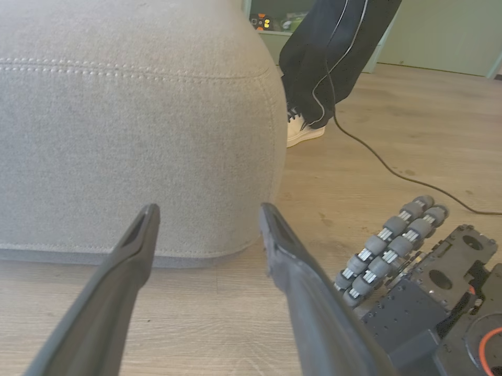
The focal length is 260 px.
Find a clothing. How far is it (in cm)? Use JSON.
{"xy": [323, 39], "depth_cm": 64.6}
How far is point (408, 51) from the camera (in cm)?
170.1
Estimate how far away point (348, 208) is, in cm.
62.6
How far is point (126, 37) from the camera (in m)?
0.23
